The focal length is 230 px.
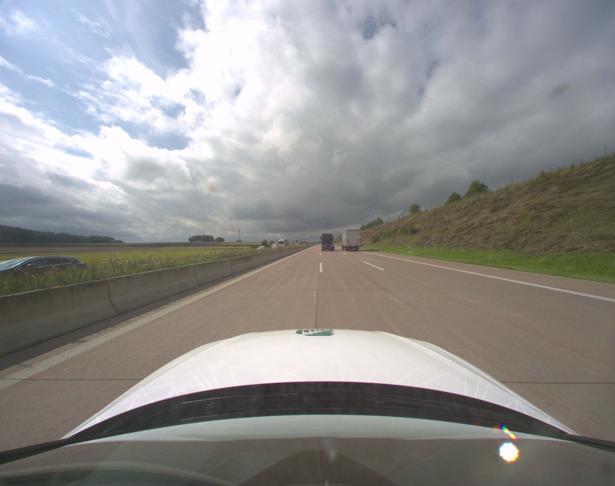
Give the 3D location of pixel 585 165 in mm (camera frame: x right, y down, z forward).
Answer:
(27554, -7553, 23137)

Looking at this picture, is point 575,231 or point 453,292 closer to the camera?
point 453,292

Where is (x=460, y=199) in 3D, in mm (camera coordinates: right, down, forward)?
(28622, -8025, 44383)

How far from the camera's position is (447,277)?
9.77 metres

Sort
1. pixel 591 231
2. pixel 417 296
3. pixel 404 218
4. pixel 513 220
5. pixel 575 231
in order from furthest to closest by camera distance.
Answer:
pixel 404 218, pixel 513 220, pixel 575 231, pixel 591 231, pixel 417 296

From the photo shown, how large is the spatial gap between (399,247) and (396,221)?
1564 inches

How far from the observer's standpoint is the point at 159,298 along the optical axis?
6381mm

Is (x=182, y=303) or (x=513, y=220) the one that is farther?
(x=513, y=220)

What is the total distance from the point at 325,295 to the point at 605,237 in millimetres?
17660

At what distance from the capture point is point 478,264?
15.0 metres

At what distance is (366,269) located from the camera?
13.1 meters

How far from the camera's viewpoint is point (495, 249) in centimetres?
1969

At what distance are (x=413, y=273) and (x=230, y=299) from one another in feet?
28.1

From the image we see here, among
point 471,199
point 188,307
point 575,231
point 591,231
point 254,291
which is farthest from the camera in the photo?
point 471,199

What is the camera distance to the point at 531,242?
57.4ft

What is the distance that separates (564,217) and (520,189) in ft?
47.0

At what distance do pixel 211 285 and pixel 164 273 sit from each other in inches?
75.7

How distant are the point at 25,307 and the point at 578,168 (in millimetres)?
38633

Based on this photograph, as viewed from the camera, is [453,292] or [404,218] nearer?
[453,292]

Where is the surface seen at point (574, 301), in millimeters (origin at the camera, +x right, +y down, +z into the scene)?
(6465, 1457, 5672)

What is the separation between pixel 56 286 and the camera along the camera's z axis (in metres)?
4.17

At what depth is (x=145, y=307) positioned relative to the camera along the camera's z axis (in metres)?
5.74

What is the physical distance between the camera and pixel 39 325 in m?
3.80
